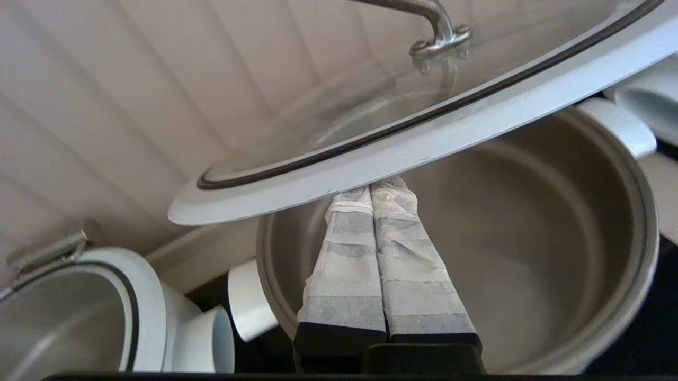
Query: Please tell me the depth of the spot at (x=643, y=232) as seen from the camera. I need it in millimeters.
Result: 226 millimeters
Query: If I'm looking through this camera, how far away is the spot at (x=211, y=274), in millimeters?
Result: 477 millimeters
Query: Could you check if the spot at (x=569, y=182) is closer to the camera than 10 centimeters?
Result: no
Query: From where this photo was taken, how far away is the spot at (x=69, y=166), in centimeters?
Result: 41.6 centimeters
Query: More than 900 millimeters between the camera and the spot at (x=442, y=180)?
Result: no
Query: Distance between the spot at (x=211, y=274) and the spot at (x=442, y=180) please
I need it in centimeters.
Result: 33.3 centimeters
